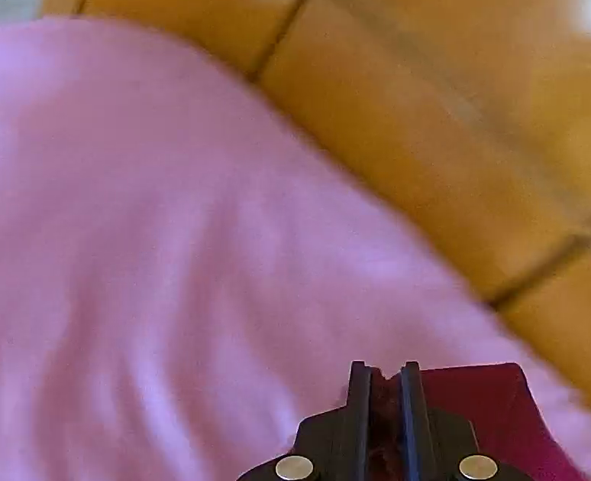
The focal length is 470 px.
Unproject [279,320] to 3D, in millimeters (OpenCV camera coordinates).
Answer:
(-11, 53, 311)

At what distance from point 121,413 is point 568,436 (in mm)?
402

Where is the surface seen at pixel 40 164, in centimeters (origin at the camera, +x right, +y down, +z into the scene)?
(-17.4, -5.1, 28.1)

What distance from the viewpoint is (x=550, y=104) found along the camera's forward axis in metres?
0.351

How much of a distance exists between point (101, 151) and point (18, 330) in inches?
5.59

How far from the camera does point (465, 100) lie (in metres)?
0.393

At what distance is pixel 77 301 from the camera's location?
24.6 centimetres

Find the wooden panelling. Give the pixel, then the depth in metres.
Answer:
(537, 17), 0.323 metres

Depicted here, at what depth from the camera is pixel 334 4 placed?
414mm

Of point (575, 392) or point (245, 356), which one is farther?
point (575, 392)

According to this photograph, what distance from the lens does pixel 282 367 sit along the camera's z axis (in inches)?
11.45

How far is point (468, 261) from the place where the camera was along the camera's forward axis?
1.518 feet

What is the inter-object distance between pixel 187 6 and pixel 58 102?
0.263 m

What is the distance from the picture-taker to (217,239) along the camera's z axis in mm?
321

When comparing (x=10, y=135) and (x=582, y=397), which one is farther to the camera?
(x=582, y=397)

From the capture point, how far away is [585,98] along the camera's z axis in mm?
331

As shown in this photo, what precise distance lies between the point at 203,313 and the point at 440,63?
0.293 meters

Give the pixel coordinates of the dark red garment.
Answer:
(506, 430)

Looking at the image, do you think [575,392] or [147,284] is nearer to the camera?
[147,284]
